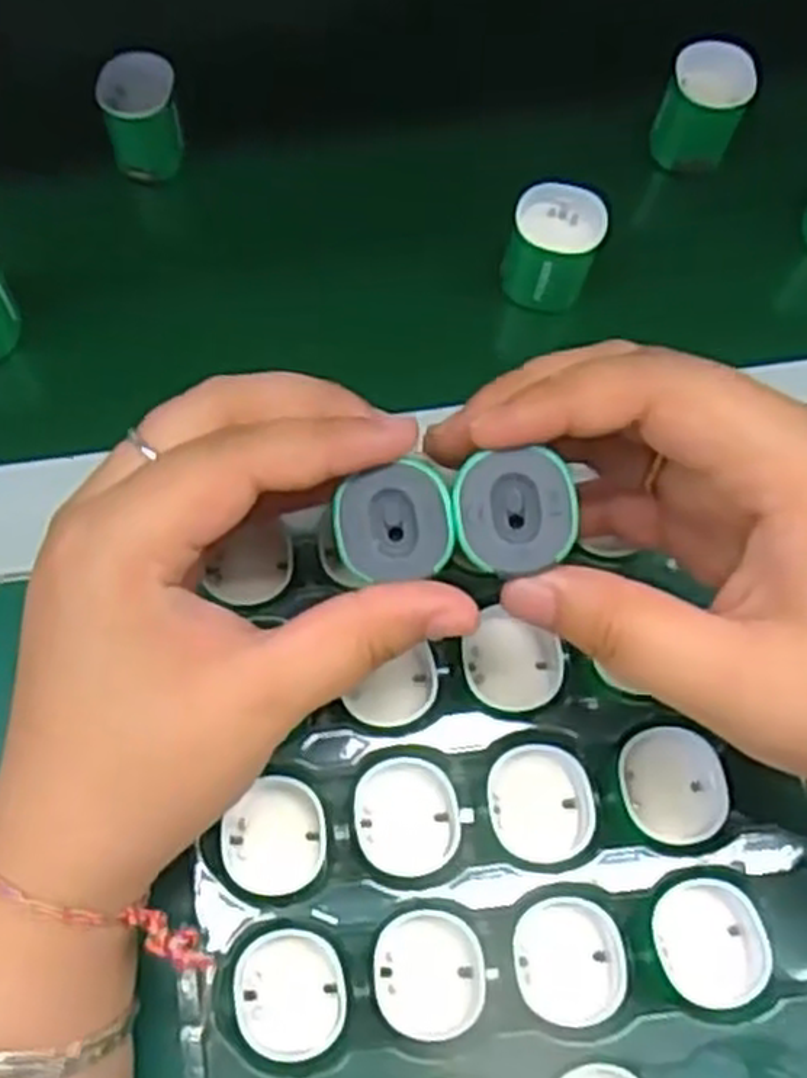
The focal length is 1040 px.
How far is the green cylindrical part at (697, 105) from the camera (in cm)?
38.4
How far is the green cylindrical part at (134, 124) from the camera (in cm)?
38.9
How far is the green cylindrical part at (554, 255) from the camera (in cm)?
37.0
